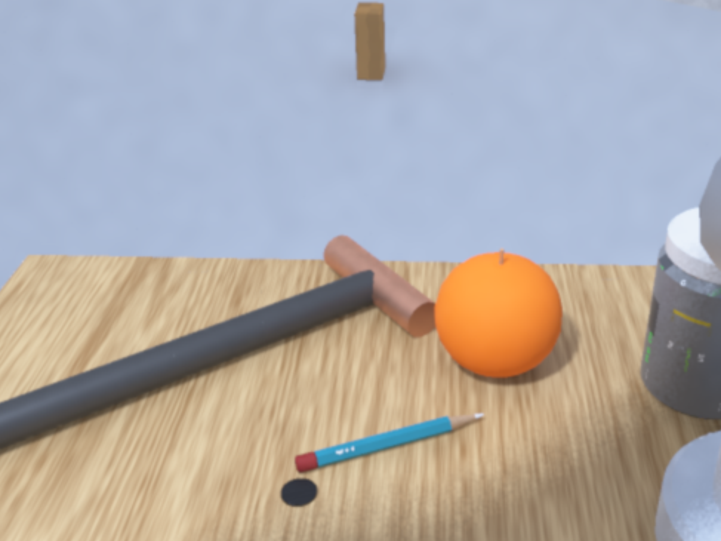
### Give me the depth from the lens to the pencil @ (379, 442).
506 millimeters.

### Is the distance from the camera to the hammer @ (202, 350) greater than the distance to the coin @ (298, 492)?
Yes.

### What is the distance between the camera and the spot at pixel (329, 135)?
2557 millimeters.

